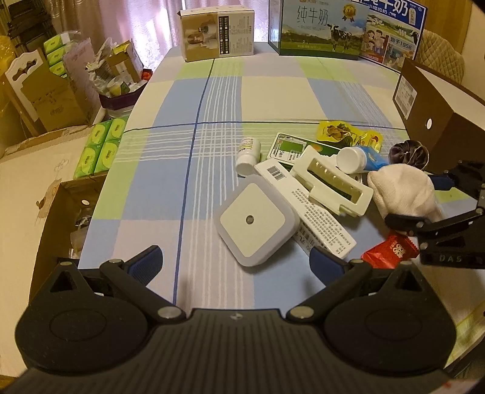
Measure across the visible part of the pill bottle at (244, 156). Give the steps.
True size ≈ 2.7 cm
Opposite edges: (236, 155), (259, 158)
Size in the image = sqrt((259 - 236)^2 + (158 - 155)^2) = 23 px
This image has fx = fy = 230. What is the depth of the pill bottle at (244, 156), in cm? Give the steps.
Depth = focal length * true size / size in the image = 230 * 2.7 / 23 = 27.0 cm
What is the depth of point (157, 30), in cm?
115.2
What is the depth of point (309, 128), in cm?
33.3
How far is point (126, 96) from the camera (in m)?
0.880
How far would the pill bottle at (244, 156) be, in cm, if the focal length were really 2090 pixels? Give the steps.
Depth = focal length * true size / size in the image = 2090 * 2.7 / 23 = 245.3 cm
